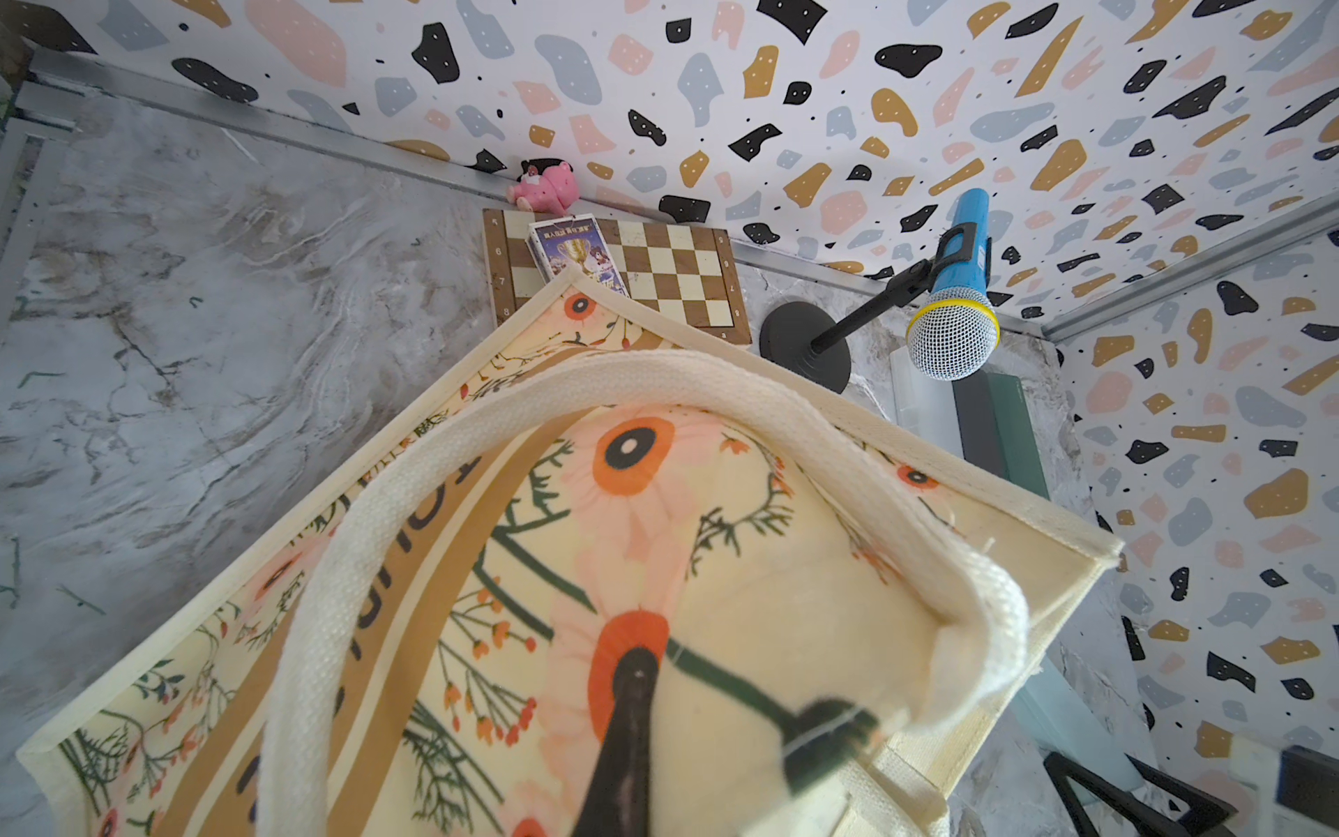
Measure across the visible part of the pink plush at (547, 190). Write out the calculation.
Actual size: about 6.3 cm
Edge pixels: (508, 196), (577, 186)
Apparent size = sqrt((577 - 508)^2 + (196 - 186)^2) = 70 px
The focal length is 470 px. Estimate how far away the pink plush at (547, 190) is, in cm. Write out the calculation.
Distance = focal length * actual size / apparent size = 470 * 6.3 / 70 = 42.3 cm
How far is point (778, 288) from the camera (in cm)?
53.3
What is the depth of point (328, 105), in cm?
37.9
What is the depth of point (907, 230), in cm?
55.3
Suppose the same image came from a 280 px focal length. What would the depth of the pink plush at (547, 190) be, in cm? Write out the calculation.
Distance = focal length * actual size / apparent size = 280 * 6.3 / 70 = 25.2 cm
